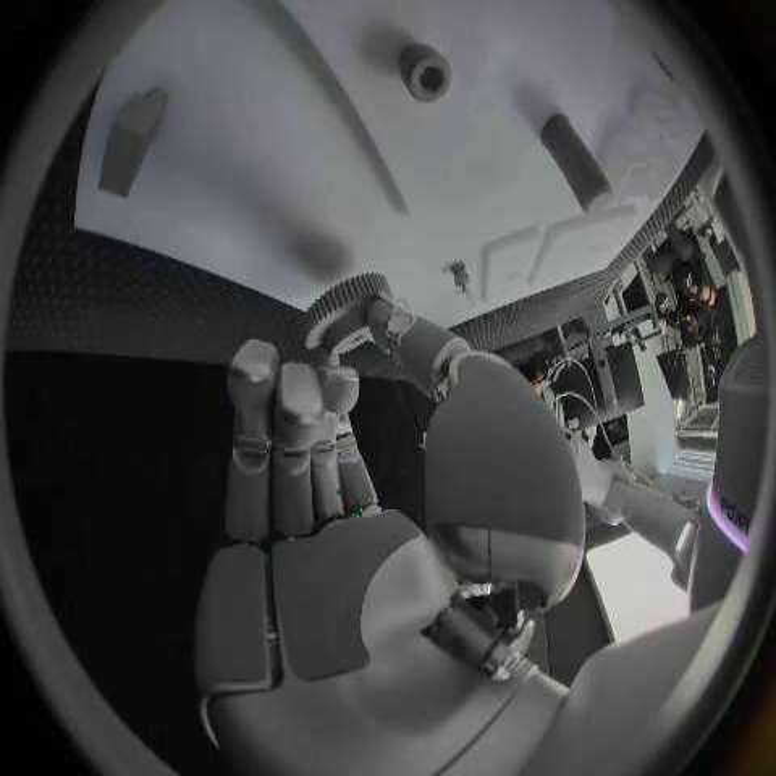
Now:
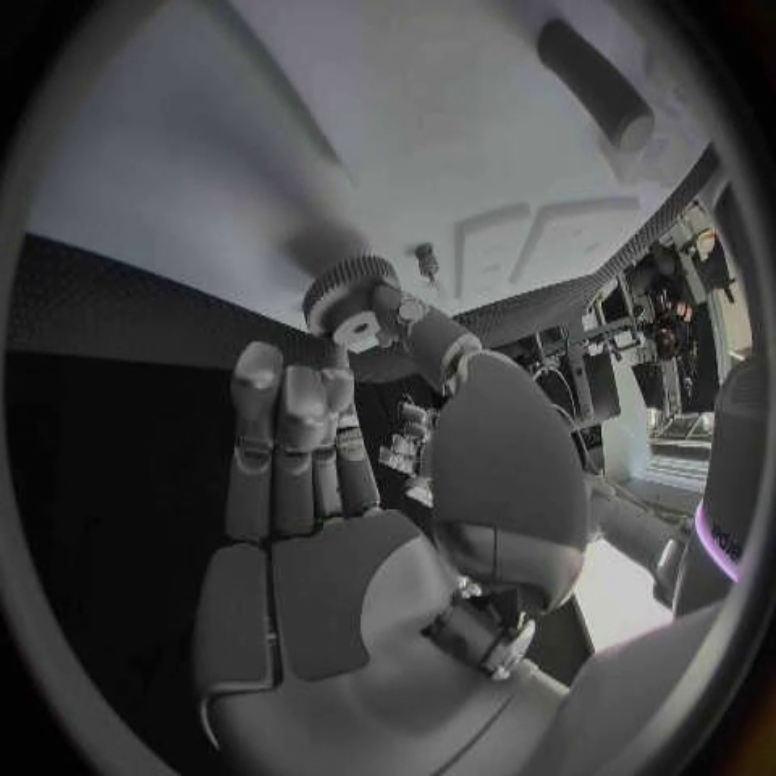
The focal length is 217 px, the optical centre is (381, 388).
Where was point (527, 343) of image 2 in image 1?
[550, 336]
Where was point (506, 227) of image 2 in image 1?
[522, 245]
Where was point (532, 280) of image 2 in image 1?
[547, 281]
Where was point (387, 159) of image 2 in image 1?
[438, 211]
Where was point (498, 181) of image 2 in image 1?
[514, 214]
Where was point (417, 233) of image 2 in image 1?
[453, 255]
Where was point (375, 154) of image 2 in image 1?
[432, 210]
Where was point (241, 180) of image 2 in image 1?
[333, 222]
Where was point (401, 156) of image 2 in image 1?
[448, 208]
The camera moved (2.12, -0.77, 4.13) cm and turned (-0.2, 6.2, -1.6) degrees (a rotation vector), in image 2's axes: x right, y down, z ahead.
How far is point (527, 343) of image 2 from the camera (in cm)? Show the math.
Match in image 1: (550, 336)
Lens distortion: too large to triangulate
Depth by eye ≈ 116.8 cm
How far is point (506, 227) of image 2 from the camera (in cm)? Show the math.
Match in image 1: (522, 245)
Lens distortion: too large to triangulate
Depth by eye ≈ 11.7 cm
